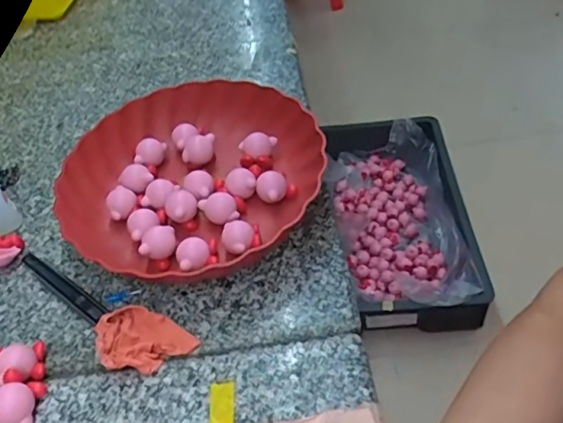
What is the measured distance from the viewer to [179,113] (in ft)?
1.952

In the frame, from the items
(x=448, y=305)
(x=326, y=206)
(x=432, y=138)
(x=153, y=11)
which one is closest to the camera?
(x=326, y=206)

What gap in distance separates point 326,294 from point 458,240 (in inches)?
36.46

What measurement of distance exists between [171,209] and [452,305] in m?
0.797

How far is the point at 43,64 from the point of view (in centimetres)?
76.6

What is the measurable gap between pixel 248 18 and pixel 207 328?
1.660 feet

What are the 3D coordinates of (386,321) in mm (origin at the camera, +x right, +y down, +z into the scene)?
(233, 244, 1192)

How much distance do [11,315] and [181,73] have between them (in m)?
0.375

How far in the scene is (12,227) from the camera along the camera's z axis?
53.5 cm

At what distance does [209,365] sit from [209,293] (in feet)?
0.230

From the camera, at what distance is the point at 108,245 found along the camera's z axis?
0.494 meters

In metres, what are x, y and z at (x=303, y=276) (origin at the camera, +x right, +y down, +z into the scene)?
(0.019, 0.056, 0.456)

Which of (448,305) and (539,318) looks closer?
(539,318)

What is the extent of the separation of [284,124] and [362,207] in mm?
910

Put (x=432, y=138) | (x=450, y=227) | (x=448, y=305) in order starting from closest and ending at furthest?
1. (x=448, y=305)
2. (x=450, y=227)
3. (x=432, y=138)

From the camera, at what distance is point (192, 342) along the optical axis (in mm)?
422

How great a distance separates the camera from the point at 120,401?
39.5 cm

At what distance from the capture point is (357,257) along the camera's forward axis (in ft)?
4.341

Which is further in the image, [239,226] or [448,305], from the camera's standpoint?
[448,305]

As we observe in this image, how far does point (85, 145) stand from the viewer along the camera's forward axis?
1.772 ft

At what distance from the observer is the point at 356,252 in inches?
52.99

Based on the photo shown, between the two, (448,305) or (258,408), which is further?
(448,305)

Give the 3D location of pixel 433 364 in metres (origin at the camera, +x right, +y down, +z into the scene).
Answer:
(0.334, 0.335, 1.174)
